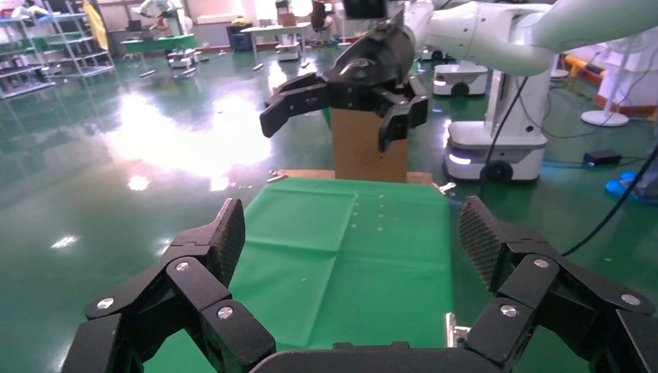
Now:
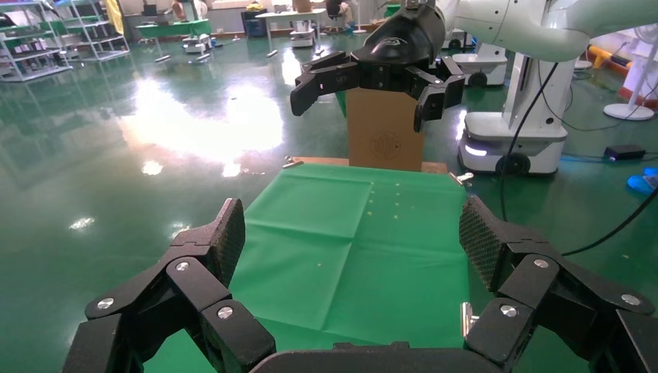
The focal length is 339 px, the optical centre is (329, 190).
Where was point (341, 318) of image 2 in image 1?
[326, 333]
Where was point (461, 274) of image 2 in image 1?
[444, 284]
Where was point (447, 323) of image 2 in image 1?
[431, 334]
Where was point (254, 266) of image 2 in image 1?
[239, 281]
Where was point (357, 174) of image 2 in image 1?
[341, 186]
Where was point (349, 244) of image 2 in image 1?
[334, 257]
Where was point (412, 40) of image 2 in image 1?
[380, 61]
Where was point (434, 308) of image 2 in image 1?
[418, 319]
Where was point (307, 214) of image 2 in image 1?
[292, 228]
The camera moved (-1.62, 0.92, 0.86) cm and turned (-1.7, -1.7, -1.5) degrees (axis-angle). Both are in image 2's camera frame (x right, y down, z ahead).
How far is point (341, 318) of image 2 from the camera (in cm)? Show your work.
Match in image 1: (326, 333)
Lens distortion: small
With the camera's turn undone = (326, 333) rotated by (1.7, 1.7, 1.5) degrees = (332, 321)
Disparity in x = 332 - 341 = -9 px, too small to triangulate
Estimated depth ≈ 65.2 cm
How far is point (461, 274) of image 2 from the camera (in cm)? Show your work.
Match in image 1: (444, 284)
Lens distortion: small
With the camera's turn undone = (444, 284) rotated by (1.7, 1.7, 1.5) degrees = (452, 277)
Disparity in x = 452 - 461 = -9 px, too small to triangulate
Estimated depth ≈ 75.6 cm
